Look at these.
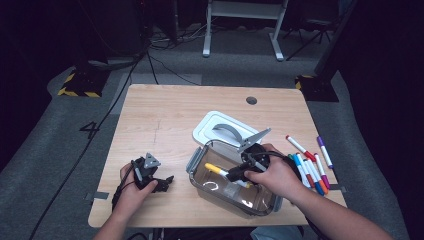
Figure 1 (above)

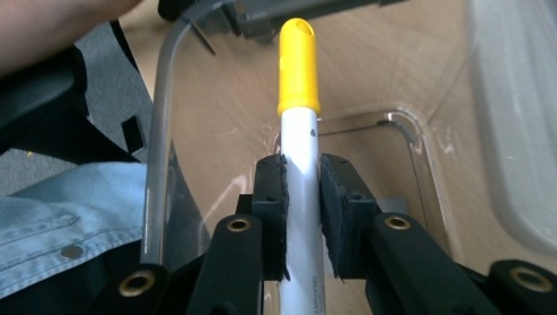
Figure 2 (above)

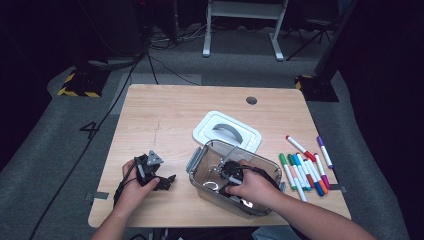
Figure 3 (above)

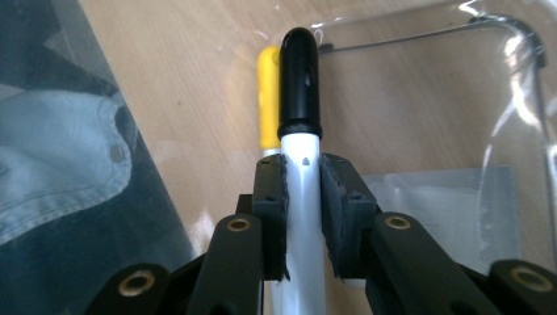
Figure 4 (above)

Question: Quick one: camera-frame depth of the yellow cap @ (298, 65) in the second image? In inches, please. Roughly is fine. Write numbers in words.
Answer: four inches

